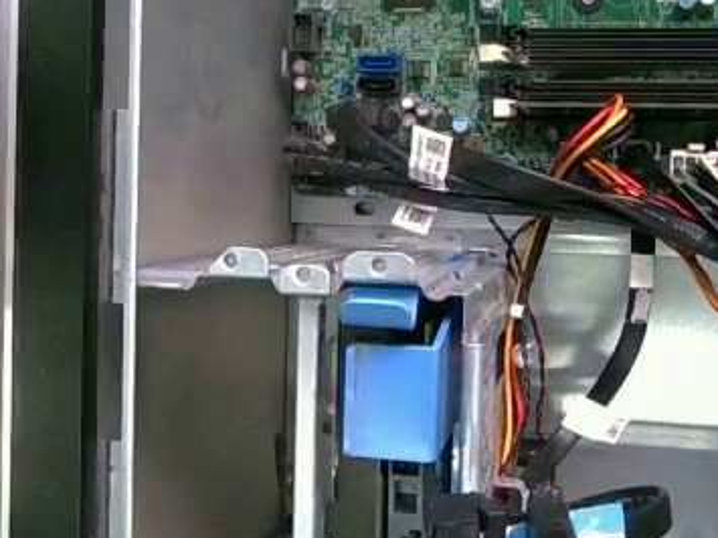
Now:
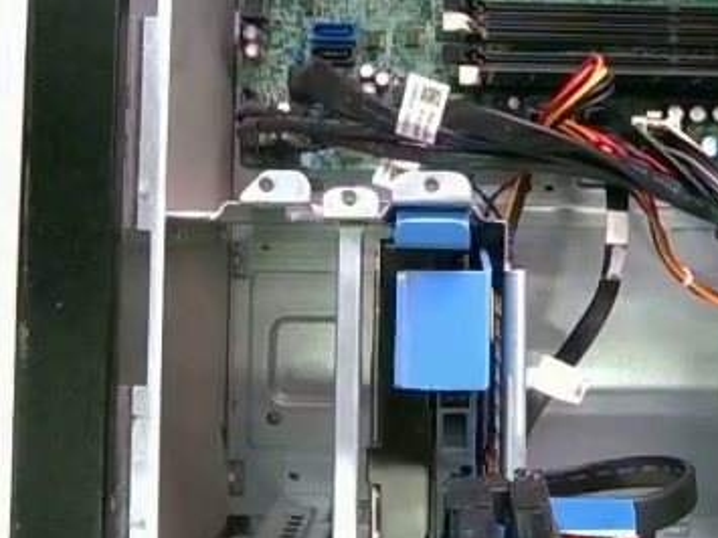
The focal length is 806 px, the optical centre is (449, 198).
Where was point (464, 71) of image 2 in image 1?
[498, 104]
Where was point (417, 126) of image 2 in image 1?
[427, 173]
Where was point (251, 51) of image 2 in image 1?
[300, 84]
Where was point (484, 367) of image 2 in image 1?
[430, 440]
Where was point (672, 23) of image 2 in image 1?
out of view
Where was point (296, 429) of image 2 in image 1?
hidden
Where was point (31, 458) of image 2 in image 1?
[24, 500]
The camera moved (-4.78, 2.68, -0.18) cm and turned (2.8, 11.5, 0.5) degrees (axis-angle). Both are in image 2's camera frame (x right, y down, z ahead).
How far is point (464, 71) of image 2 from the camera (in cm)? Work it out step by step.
Match in image 1: (498, 104)
Lens distortion: small
Without the rotation = (498, 104) rotated by (-2.8, -11.5, -0.5) degrees = (335, 144)
Parallax in x = 335 - 464 = -129 px
Pixels from centre = 335 - 449 = -114 px
Depth = (focal length * move right - pixels from centre * move ahead) / parallax = (806 * (-4.78) - (-114) * (-0.18)) / (-129) = (-3852.68 - 20.52) / (-129) = -3873.2 / (-129) = 30.0 cm
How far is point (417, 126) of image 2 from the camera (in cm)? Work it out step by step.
Match in image 1: (427, 173)
Lens distortion: small
Without the rotation = (427, 173) rotated by (-2.8, -11.5, -0.5) degrees = (262, 213)
Parallax in x = 262 - 417 = -155 px
Pixels from centre = 262 - 449 = -187 px
Depth = (focal length * move right - pixels from centre * move ahead) / parallax = (806 * (-4.78) - (-187) * (-0.18)) / (-155) = (-3852.68 - 33.66) / (-155) = -3886.34 / (-155) = 25.1 cm
